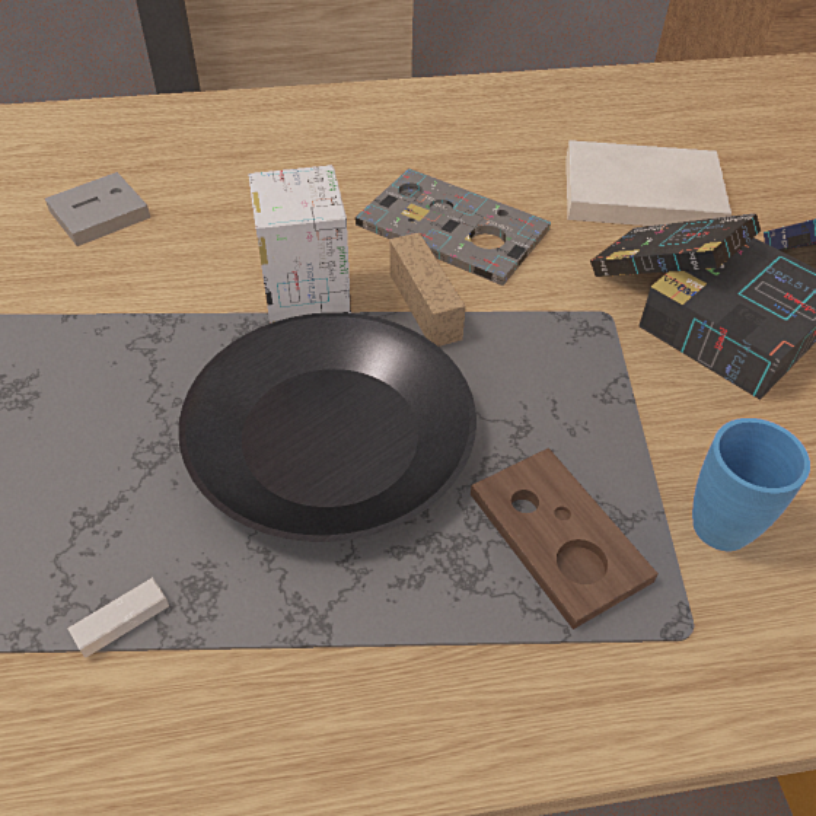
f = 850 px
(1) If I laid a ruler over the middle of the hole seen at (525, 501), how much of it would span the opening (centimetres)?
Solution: about 1.7 cm
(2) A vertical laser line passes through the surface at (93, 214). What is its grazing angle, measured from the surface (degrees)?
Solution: about 89 degrees
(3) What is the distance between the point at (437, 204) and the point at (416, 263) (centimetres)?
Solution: about 12.1 cm
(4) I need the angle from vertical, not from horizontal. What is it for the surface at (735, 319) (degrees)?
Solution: about 90 degrees
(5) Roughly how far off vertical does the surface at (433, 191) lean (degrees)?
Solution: about 90 degrees
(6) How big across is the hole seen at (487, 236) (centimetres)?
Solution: about 3.0 cm
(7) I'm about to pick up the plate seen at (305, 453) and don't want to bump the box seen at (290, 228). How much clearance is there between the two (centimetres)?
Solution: about 0.4 cm
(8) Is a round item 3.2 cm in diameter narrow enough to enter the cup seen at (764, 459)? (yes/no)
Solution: yes
